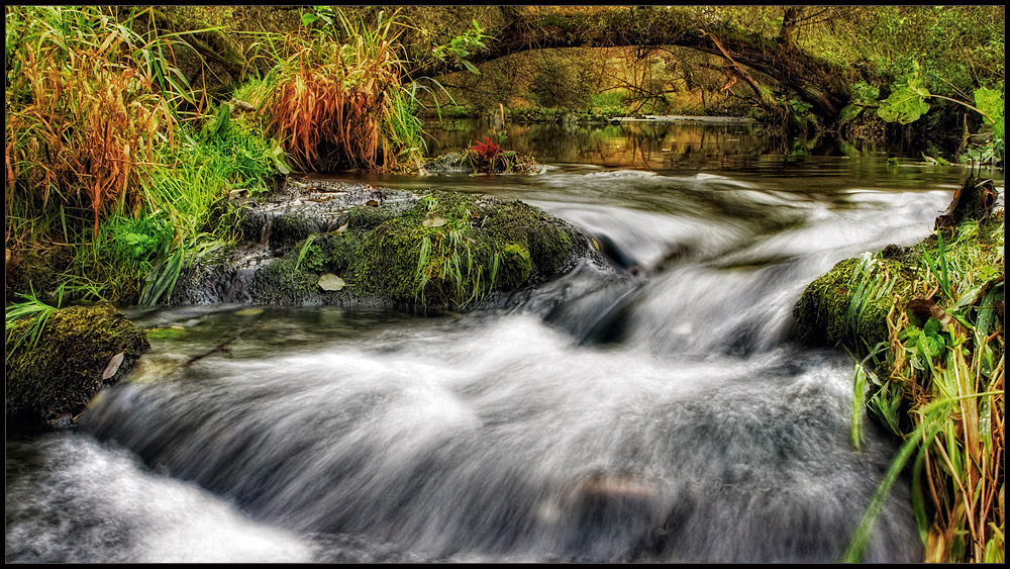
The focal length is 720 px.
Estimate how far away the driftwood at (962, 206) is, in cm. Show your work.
Endpoints: (935, 229), (992, 180)
True size ≈ 31.7 cm
Apparent size = √((992 − 935)² + (229 − 180)²) = 75 px
Distance = focal length × true size / apparent size = 720 × 31.7 / 75 = 304.3 cm
